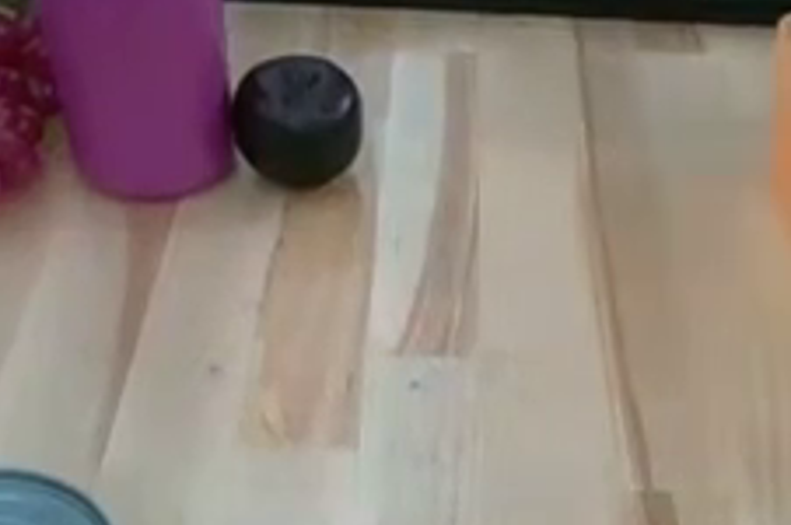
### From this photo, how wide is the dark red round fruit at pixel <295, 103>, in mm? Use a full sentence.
In reality, the dark red round fruit at pixel <295, 103> is 55 millimeters wide.

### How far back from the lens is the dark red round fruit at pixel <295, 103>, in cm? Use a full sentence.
From the viewpoint of this photo, the dark red round fruit at pixel <295, 103> is 48.0 centimeters away.

